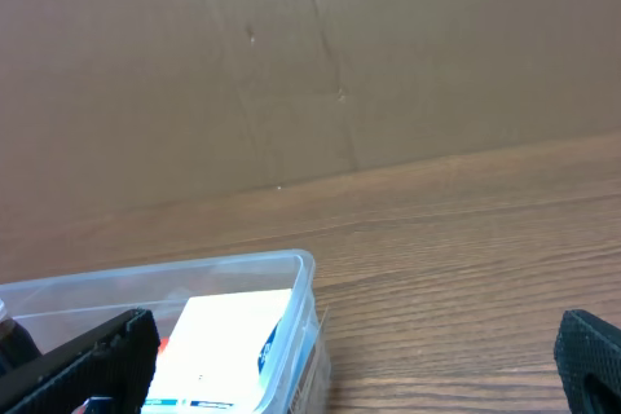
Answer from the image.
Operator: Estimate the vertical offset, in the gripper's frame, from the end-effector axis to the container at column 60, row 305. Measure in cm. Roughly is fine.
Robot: Down: 19 cm.
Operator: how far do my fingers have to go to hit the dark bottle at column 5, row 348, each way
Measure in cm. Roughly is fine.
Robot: Left: 26 cm / down: 18 cm / forward: 16 cm.
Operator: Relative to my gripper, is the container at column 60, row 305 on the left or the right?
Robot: Left.
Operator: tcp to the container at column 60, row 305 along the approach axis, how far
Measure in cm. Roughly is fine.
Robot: ~22 cm.
